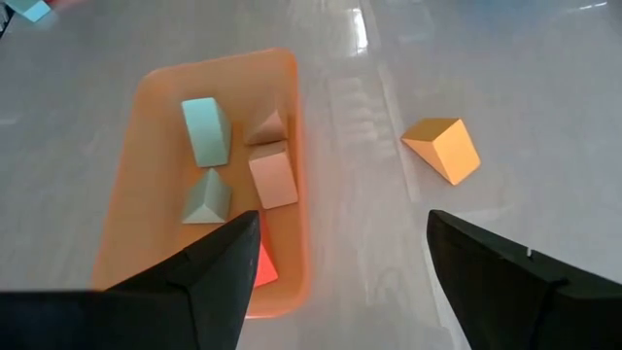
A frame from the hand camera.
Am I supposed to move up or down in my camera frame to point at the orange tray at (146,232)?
Down
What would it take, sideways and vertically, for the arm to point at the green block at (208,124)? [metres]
0.096 m to the left and 0.002 m up
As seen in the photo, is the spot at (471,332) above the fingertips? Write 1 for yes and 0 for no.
0
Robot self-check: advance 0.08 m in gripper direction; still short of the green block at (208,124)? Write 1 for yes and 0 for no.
1
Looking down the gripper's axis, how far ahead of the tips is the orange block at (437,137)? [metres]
0.127 m
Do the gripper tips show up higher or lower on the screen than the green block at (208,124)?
Lower
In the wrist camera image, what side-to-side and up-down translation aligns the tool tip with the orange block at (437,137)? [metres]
0.081 m to the right and 0.002 m up
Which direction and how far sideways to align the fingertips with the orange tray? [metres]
0.128 m to the left
